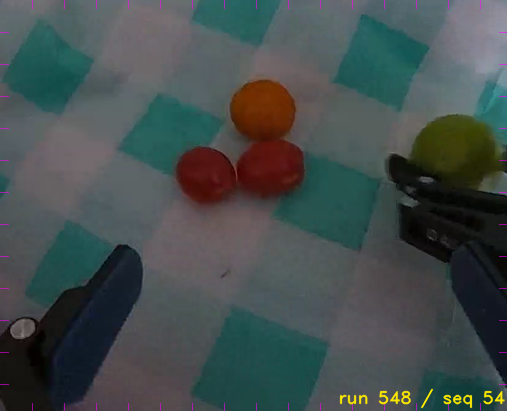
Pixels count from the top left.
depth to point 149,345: 178 millimetres
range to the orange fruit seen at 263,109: 213 millimetres
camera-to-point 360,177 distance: 225 millimetres
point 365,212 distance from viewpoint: 215 millimetres
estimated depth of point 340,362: 177 millimetres
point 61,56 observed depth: 224 millimetres
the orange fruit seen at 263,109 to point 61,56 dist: 150 millimetres
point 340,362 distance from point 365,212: 89 millimetres
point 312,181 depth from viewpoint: 223 millimetres
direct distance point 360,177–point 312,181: 31 millimetres
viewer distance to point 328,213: 214 millimetres
